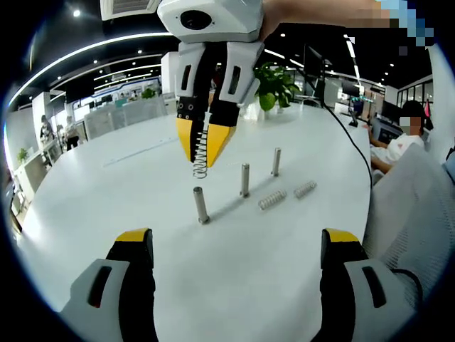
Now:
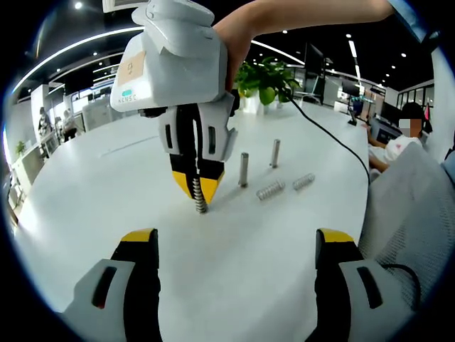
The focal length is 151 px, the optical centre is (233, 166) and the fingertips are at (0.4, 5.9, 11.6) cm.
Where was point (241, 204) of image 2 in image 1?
[243, 214]
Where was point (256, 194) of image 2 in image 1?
[258, 203]
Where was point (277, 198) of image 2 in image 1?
[279, 206]
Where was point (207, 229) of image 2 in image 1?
[210, 238]
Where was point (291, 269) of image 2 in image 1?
[296, 275]
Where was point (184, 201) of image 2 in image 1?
[186, 211]
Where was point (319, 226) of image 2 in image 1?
[325, 227]
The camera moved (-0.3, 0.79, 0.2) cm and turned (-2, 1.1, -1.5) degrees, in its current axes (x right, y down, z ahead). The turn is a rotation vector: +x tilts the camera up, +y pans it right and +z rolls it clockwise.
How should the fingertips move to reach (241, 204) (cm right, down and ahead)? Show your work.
Match in image 1: (243, 214)
Lens distortion: small
With the camera's turn undone = (243, 214) rotated by (2, -1.1, 1.5) degrees = (239, 208)
Disparity in y = 208 - 204 = 4 px, too small to triangulate
Depth by eye ~ 21.3 cm
Right of the camera = (x - centre x) * depth / focal length = (241 - 233) * 21.3 / 151 = 1.1 cm
Down from the camera = (y - centre y) * depth / focal length = (204 - 166) * 21.3 / 151 = 5.4 cm
Offset = (right, down, depth) - fingertips = (1.1, 5.4, 21.3) - (0.4, 5.9, 11.6) = (0.7, -0.5, 9.7) cm
Between the fingers? no
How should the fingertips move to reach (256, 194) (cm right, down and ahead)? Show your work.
Match in image 1: (258, 203)
Lens distortion: small
With the camera's turn undone = (258, 203) rotated by (2, -1.1, 1.5) degrees = (254, 198)
Disparity in y = 198 - 194 = 4 px, too small to triangulate
Depth by eye ~ 22.1 cm
Right of the camera = (x - centre x) * depth / focal length = (256 - 233) * 22.1 / 151 = 3.4 cm
Down from the camera = (y - centre y) * depth / focal length = (194 - 166) * 22.1 / 151 = 4.1 cm
Offset = (right, down, depth) - fingertips = (3.4, 4.1, 22.1) - (0.4, 5.9, 11.6) = (3.0, -1.8, 10.5) cm
Between the fingers? no
